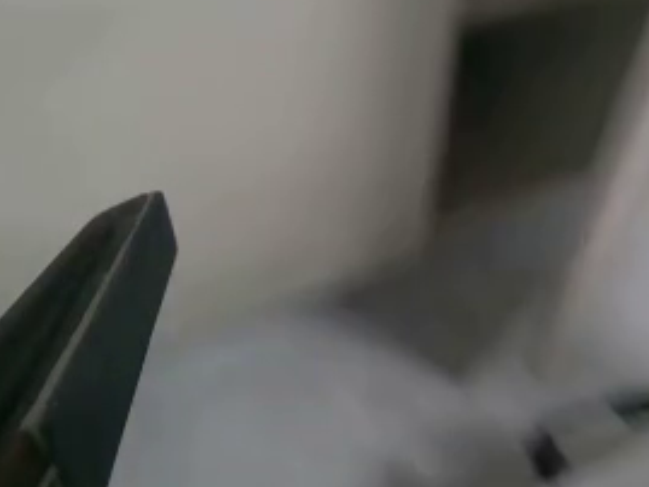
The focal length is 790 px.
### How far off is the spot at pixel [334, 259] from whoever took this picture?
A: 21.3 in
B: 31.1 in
B

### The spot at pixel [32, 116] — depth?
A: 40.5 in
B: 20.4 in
B

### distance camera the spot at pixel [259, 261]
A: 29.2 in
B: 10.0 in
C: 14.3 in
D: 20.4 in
A

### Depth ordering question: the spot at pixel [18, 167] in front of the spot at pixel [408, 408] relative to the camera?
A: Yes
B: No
A

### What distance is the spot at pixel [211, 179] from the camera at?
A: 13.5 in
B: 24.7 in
B

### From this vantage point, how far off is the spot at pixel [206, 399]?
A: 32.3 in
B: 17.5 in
A

